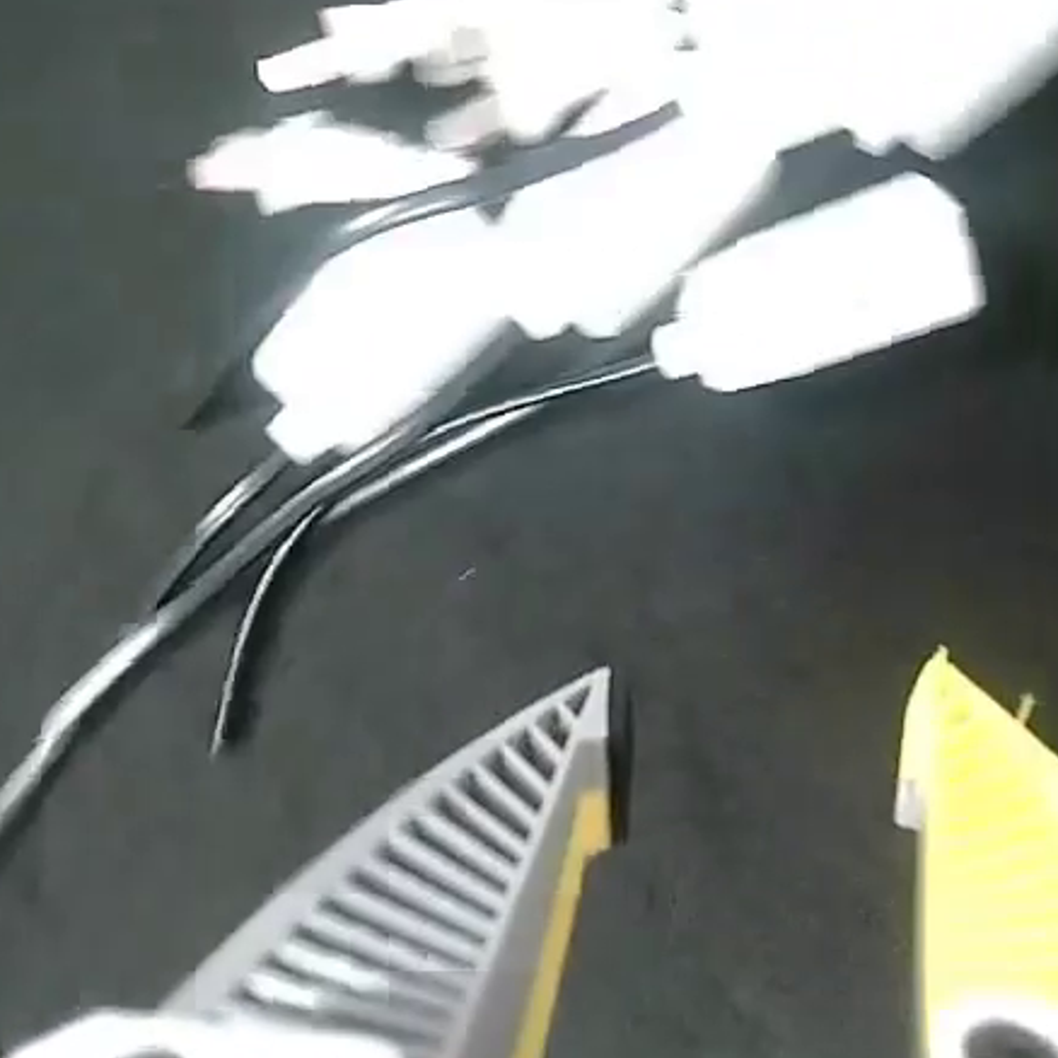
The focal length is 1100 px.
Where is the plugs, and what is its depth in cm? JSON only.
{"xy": [820, 293], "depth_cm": 19.5}
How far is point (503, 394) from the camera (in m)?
0.22
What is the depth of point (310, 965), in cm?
8.4
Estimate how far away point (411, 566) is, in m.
0.23
